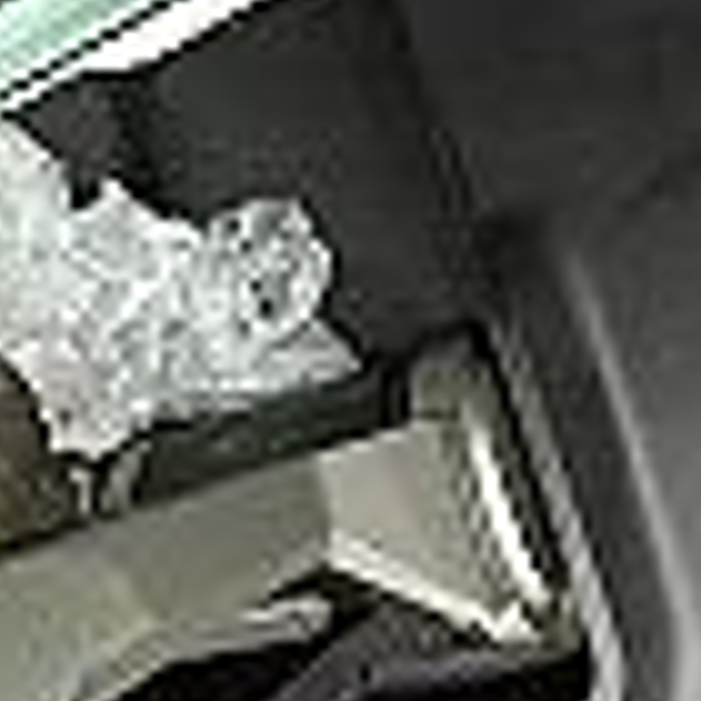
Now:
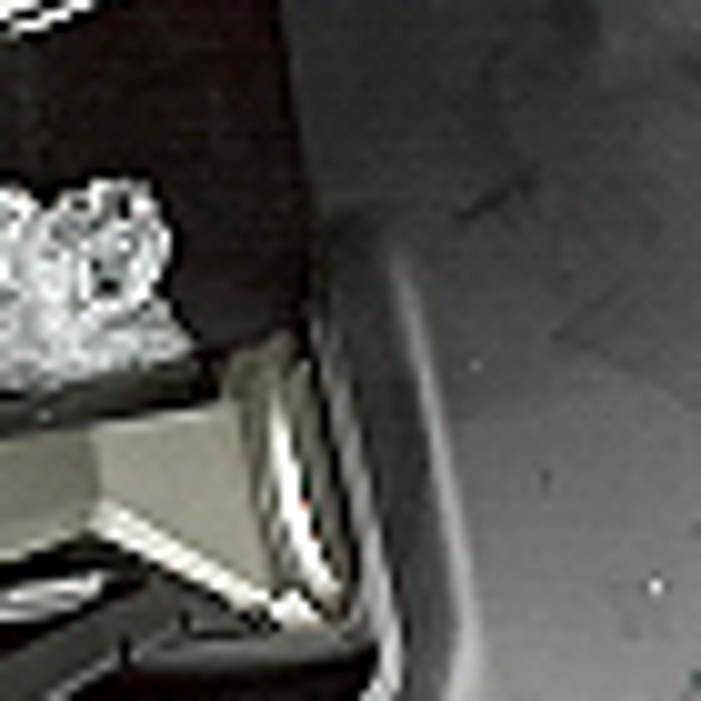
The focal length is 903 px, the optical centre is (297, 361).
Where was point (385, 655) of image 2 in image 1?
[606, 665]
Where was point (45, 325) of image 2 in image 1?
[214, 353]
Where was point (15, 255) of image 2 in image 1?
[183, 285]
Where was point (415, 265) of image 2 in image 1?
[586, 256]
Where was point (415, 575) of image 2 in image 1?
[627, 581]
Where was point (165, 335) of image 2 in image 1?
[326, 354]
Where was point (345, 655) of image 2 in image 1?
[546, 663]
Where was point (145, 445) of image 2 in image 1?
[362, 471]
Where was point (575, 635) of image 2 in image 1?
out of view
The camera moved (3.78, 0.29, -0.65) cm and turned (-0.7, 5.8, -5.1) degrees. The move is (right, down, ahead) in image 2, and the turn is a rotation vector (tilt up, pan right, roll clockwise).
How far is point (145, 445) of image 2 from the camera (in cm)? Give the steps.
In image 1: (362, 471)
Lens distortion: small
Without the rotation = (362, 471) rotated by (0.7, -5.8, 5.1) degrees = (261, 461)
Parallax in x = 261 - 145 = 116 px
Pixels from centre = 261 - 297 = -36 px
Depth = (focal length × move right - pixels from centre × move ahead) / parallax = (903 × 3.78 - (-36) × (-0.65)) / 116 = (3413.34 - 23.4) / 116 = 3389.94 / 116 = 29.2 cm
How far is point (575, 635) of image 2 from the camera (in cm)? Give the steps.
In image 1: out of view, so can't triangulate
Depth by eye ≈ 38.4 cm
